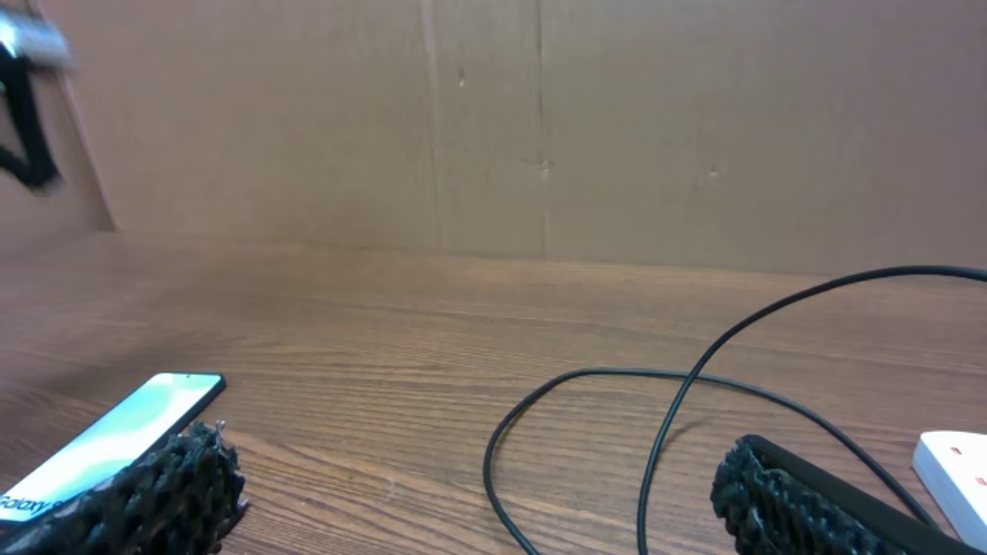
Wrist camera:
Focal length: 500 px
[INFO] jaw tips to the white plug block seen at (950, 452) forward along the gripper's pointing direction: 0.148 m
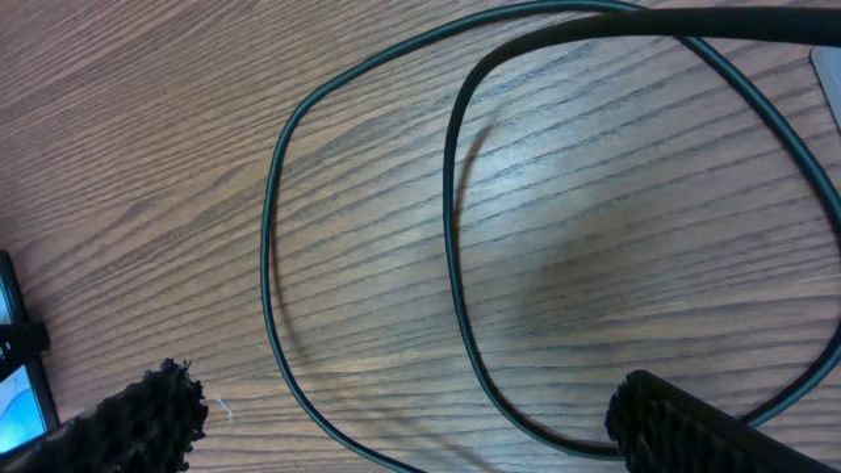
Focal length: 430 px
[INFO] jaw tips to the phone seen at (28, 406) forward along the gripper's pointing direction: 0.148 m
